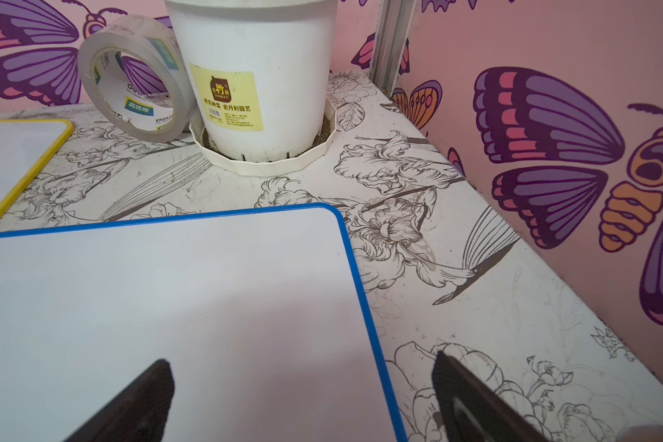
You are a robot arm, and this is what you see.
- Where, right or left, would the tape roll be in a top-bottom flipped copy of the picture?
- Left.
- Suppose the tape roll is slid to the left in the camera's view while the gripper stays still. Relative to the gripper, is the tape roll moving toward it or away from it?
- Away from it.
